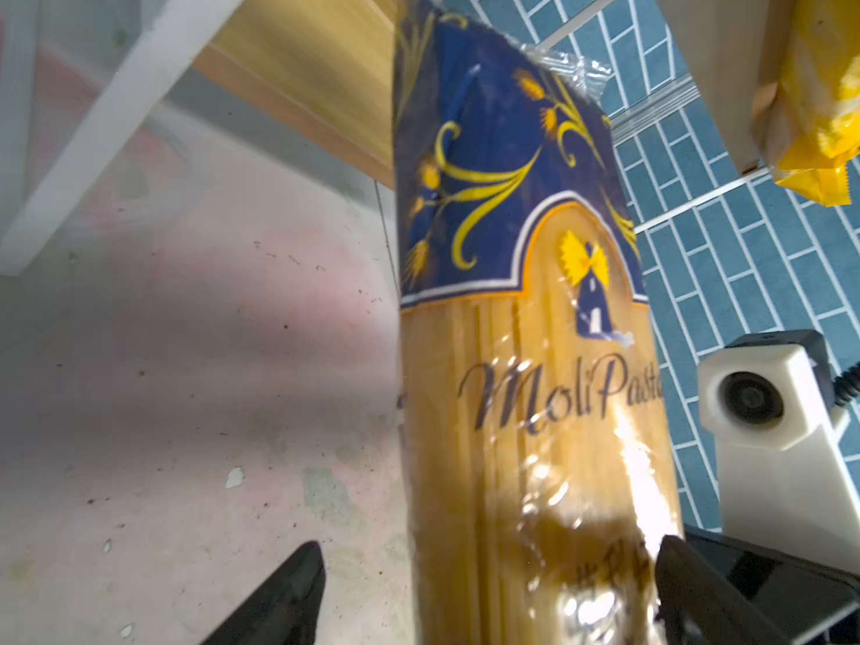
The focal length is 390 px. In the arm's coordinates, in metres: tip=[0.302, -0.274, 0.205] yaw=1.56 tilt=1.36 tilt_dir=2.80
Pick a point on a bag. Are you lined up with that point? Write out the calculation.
Bag: at (523, 370)
Where the gripper would land if lowered vertically: (484, 556)
Gap right in the image ≈ -0.032 m, ignoring height (the point only appears right of the landing spot because of the viewpoint)
Gap up in the image ≈ 0.021 m
Image right, in the arm's axes = (cos(yaw), sin(yaw)) = (cos(1.56), sin(1.56)) = (0.011, 1.000)
Image up, in the arm's axes = (-sin(yaw), cos(yaw)) = (-1.000, 0.011)
Move = gap right * image right + gap up * image up = -0.032 * (0.011, 1.000) + 0.021 * (-1.000, 0.011) = (-0.021, -0.032) m
Target = tip + move = (0.302, -0.274) + (-0.021, -0.032) = (0.281, -0.306) m
Length of the move = sqrt((-0.021)^2 + (-0.032)^2) = 0.038 m
Lined up (within 0.02 m)? 0.038 >= 0.02, so no
